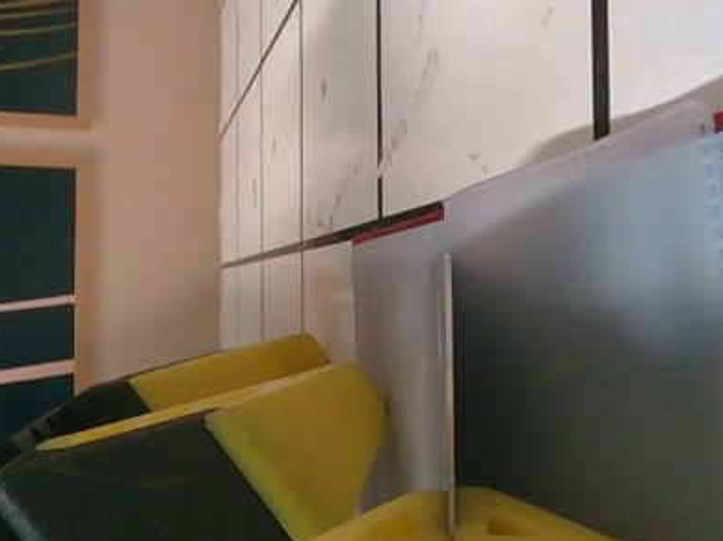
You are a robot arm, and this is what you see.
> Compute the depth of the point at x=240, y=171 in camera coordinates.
18.6 inches
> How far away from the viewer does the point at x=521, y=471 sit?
4.2 inches
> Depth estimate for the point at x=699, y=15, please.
3.1 inches
